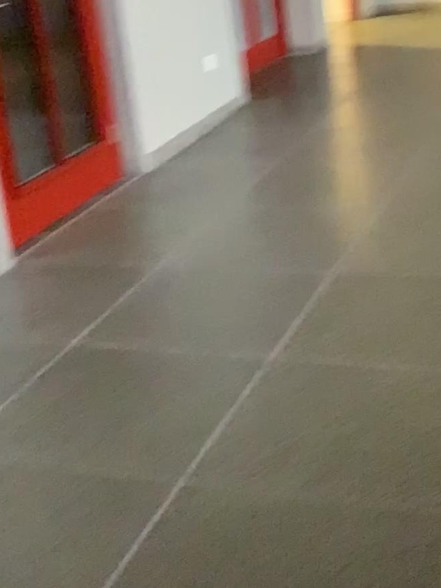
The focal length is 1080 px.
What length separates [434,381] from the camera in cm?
306

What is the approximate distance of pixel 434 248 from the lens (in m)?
4.00

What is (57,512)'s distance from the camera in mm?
2656

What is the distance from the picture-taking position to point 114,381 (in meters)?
3.29

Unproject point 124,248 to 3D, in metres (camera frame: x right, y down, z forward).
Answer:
(-0.39, -0.19, 4.41)

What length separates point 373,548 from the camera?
240 centimetres

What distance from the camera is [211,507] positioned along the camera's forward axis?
2604 millimetres

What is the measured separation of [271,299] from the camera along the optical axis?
12.3 feet

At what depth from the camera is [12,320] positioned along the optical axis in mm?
3827

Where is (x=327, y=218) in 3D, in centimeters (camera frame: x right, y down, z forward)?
(44, -31, 445)

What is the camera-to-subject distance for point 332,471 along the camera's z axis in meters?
2.69

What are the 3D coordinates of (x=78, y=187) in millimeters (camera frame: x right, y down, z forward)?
(-649, -486, 4921)
